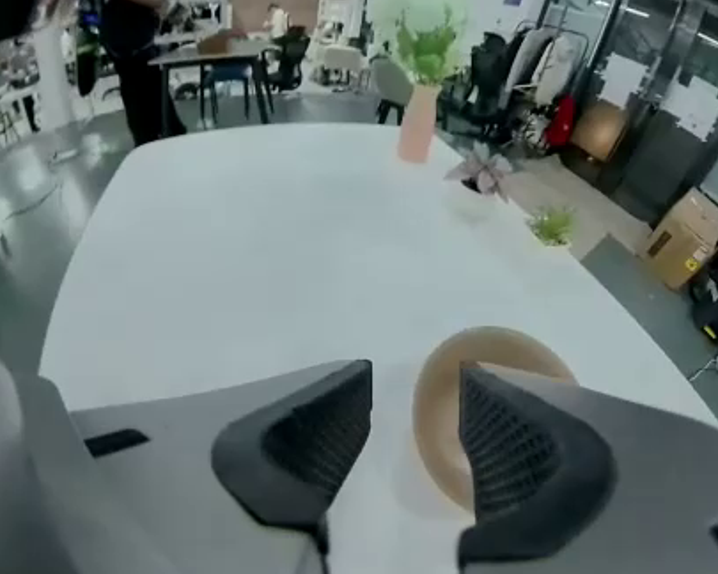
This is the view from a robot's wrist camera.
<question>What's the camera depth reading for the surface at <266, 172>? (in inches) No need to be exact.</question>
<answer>Along the camera's viewing axis, the surface at <266, 172> is 14 in out.</answer>
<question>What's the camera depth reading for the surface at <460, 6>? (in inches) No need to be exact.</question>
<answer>Along the camera's viewing axis, the surface at <460, 6> is 8 in out.</answer>
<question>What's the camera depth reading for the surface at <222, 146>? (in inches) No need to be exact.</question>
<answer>Along the camera's viewing axis, the surface at <222, 146> is 16 in out.</answer>
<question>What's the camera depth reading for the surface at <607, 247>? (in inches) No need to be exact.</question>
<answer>Along the camera's viewing axis, the surface at <607, 247> is 67 in out.</answer>
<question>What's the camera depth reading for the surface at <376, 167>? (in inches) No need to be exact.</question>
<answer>Along the camera's viewing axis, the surface at <376, 167> is 16 in out.</answer>
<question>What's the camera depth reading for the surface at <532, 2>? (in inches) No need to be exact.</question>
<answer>Along the camera's viewing axis, the surface at <532, 2> is 71 in out.</answer>
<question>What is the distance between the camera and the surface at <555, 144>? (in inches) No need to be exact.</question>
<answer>From the lens, the surface at <555, 144> is about 94 in away.</answer>
